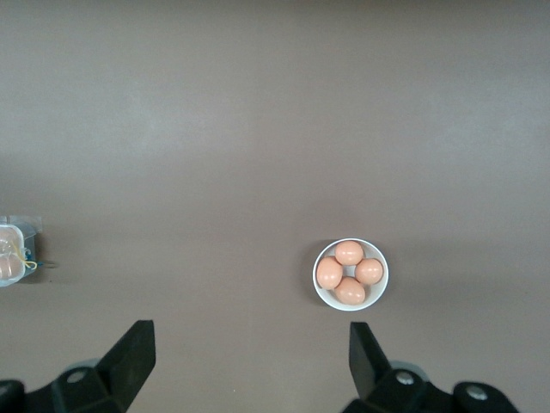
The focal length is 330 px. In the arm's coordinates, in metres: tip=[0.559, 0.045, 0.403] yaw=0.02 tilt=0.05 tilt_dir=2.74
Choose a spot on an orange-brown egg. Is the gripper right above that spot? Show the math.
Orange-brown egg: pixel (369, 271)
Going straight down, the gripper lands at: (280, 220)
Offset right in the picture ≈ 0.141 m
Offset up in the picture ≈ -0.075 m
Picture right, in the arm's axes = (cos(yaw), sin(yaw)) = (cos(0.02), sin(0.02)) = (1.000, 0.020)
Picture up, in the arm's axes = (-sin(yaw), cos(yaw)) = (-0.020, 1.000)
Move = offset right · picture right + offset up · picture up = 0.141 · (1.000, 0.020) + (-0.075) · (-0.020, 1.000) = (0.142, -0.072) m
New position = tip + move = (0.559, 0.045) + (0.142, -0.072) = (0.701, -0.027) m
Length of the move = √(0.142² + (-0.072)²) = 0.159 m
Lined up (within 0.02 m)? 0.159 ≥ 0.02, so no
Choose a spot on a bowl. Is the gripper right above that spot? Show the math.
Bowl: pixel (373, 292)
Going straight down, the gripper lands at: (280, 220)
Offset right in the picture ≈ 0.149 m
Offset up in the picture ≈ -0.113 m
Picture right, in the arm's axes = (cos(yaw), sin(yaw)) = (cos(0.02), sin(0.02)) = (1.000, 0.020)
Picture up, in the arm's axes = (-sin(yaw), cos(yaw)) = (-0.020, 1.000)
Move = offset right · picture right + offset up · picture up = 0.149 · (1.000, 0.020) + (-0.113) · (-0.020, 1.000) = (0.151, -0.110) m
New position = tip + move = (0.559, 0.045) + (0.151, -0.110) = (0.710, -0.065) m
Length of the move = √(0.151² + (-0.110)²) = 0.187 m
Lined up (within 0.02 m)? 0.187 ≥ 0.02, so no
